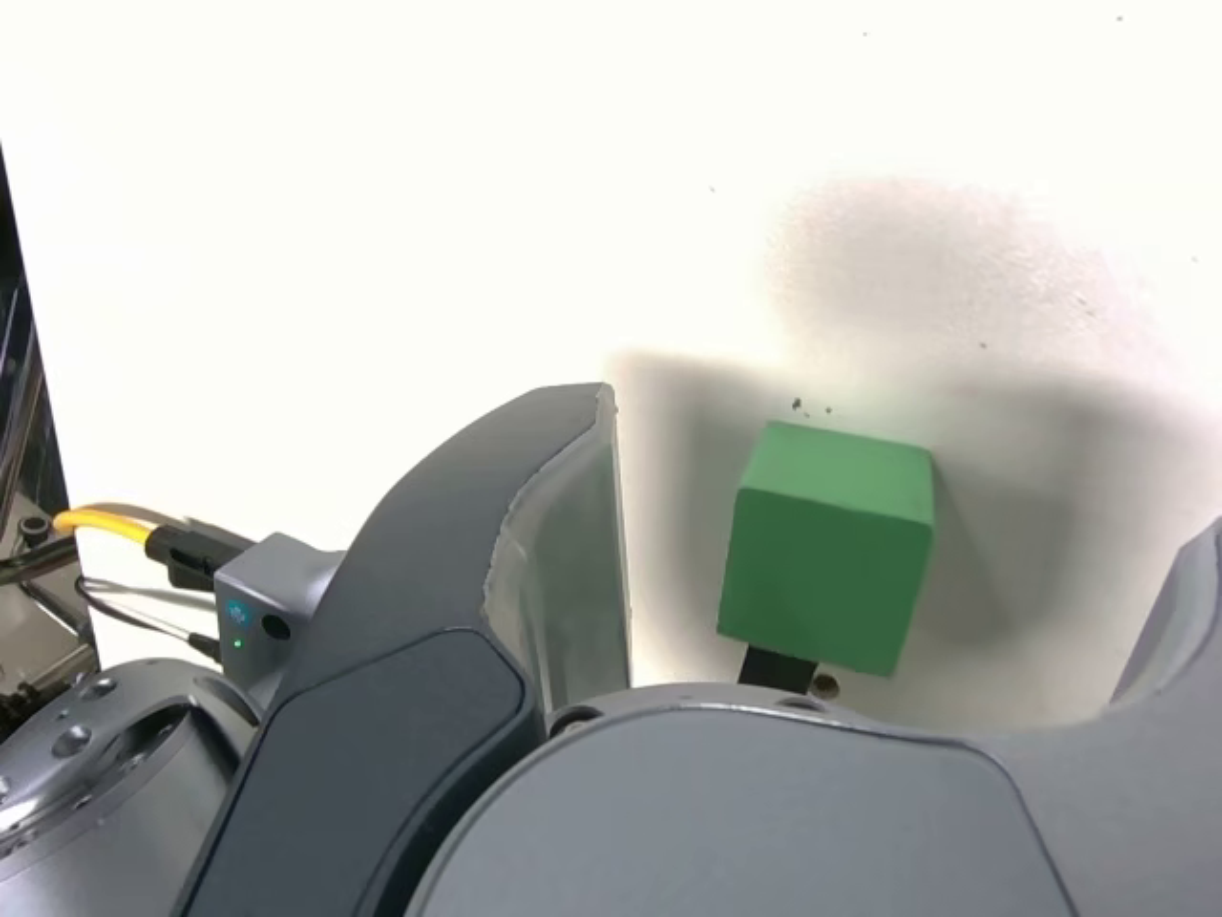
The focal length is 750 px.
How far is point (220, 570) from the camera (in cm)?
24.8
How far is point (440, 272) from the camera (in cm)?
20.6
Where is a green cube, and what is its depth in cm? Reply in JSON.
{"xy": [829, 545], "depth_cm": 15.1}
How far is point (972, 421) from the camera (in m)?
0.17
